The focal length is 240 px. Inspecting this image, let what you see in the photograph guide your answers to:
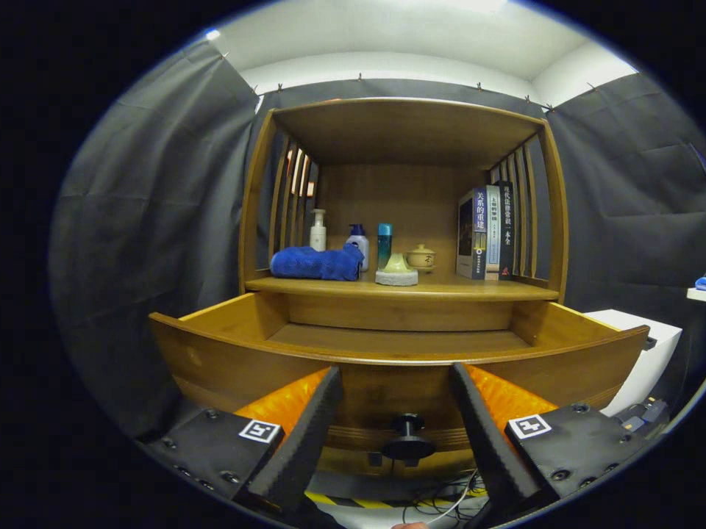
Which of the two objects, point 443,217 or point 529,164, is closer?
point 529,164

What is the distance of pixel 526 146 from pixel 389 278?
0.497m

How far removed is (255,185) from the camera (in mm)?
412

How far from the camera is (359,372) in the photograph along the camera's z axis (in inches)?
6.10

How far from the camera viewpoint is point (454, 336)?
43.3 centimetres

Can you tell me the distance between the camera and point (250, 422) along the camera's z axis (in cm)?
7.4

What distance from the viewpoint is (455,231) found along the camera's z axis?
689 mm

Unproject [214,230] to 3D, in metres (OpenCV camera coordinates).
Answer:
(-0.698, -0.197, 1.045)

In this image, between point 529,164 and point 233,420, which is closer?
point 233,420

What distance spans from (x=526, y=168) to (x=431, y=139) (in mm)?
249

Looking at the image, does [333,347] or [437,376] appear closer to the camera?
[437,376]

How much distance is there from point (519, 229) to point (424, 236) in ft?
0.987

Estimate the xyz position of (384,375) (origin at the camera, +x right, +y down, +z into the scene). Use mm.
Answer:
(19, 90, 152)

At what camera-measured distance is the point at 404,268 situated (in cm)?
42.7

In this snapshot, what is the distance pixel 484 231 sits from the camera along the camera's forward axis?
49.7cm

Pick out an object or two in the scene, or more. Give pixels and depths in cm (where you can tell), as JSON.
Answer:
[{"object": "cabinet", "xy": [404, 125], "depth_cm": 44.6}, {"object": "small lidded cup", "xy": [421, 257], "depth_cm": 63.0}, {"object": "wooden drawer", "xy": [250, 360], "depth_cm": 17.3}, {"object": "countertop", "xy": [479, 291], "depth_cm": 35.2}, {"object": "teal bottle", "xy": [384, 245], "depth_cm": 66.6}, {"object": "white box", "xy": [643, 353]}]

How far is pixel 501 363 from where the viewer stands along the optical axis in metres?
0.137

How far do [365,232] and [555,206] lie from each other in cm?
55.0
